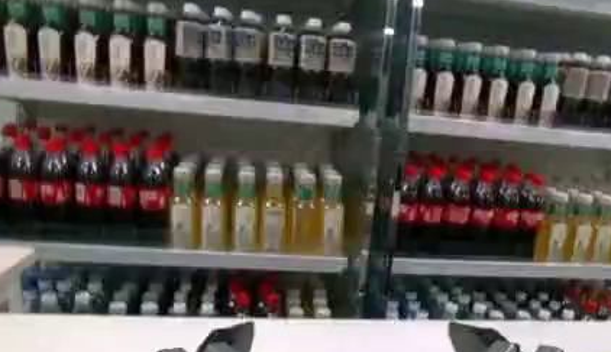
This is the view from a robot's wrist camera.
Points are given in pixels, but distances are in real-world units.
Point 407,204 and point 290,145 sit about 0.42 meters from each other.
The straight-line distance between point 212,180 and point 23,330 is 0.61 meters.
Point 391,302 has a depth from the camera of 1.29 meters.
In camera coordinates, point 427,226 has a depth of 1.22 meters.
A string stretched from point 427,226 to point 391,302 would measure 0.24 meters.
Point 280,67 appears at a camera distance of 1.17 meters.
